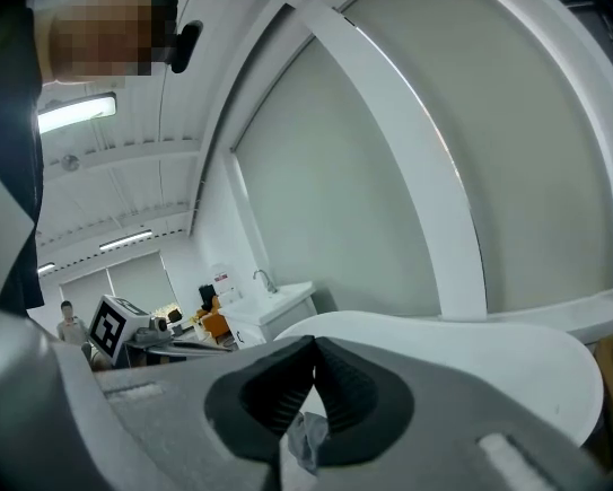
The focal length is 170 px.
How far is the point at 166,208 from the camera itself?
128.55 inches

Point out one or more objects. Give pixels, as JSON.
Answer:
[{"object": "grey cloth", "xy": [304, 438]}]

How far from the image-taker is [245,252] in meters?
1.999

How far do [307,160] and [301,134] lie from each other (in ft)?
0.722

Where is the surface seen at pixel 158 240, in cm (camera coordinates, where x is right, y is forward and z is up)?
(-456.6, 435.8, 18.3)

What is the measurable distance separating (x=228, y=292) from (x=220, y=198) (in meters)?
1.468

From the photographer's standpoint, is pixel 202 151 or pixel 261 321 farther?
pixel 202 151

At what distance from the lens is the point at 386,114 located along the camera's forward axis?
643mm

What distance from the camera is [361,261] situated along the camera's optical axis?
3.636 ft

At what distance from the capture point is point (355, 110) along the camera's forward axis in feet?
2.862

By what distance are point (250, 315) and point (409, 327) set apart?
96.1 centimetres

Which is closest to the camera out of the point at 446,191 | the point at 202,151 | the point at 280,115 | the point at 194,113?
the point at 446,191

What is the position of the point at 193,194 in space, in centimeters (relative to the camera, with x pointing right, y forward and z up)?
(-219.4, 294.5, 100.5)

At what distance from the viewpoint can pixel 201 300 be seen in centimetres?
462.2

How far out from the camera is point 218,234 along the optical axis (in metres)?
2.665

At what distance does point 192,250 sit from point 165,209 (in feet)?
6.246

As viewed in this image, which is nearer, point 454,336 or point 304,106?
point 454,336

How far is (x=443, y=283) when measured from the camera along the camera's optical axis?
0.639 m
